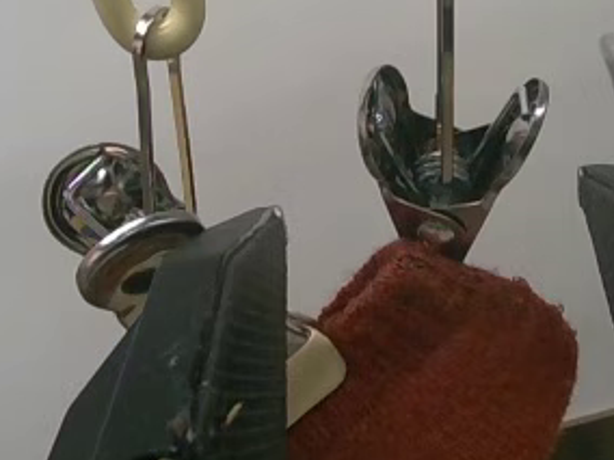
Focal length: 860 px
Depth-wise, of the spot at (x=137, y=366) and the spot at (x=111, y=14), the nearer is the spot at (x=137, y=366).
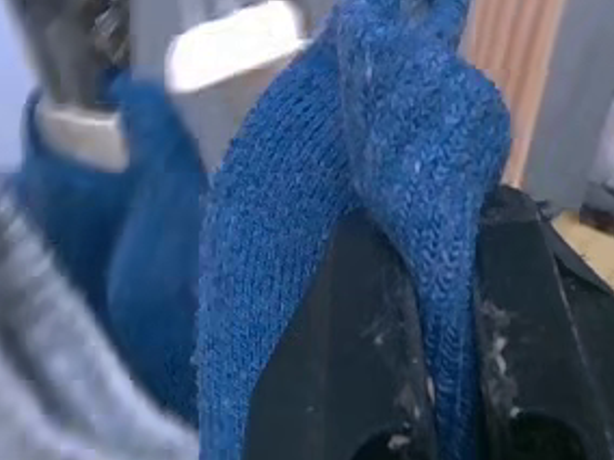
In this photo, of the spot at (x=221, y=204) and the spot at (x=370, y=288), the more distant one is the spot at (x=221, y=204).
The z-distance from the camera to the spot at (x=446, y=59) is 8.9 cm.
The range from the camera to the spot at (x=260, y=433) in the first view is 8.1 cm.
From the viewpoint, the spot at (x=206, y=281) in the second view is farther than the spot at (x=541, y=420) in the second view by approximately 4.3 cm.
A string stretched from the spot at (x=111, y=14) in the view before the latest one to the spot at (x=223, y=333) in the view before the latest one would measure 8.7 cm.
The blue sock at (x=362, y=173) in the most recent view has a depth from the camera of 8.9 cm.
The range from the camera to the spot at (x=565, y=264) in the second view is 7.7 cm.
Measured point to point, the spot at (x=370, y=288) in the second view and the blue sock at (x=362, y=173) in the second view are 1.7 cm apart.
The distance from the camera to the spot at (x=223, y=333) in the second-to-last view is 7.8 cm.
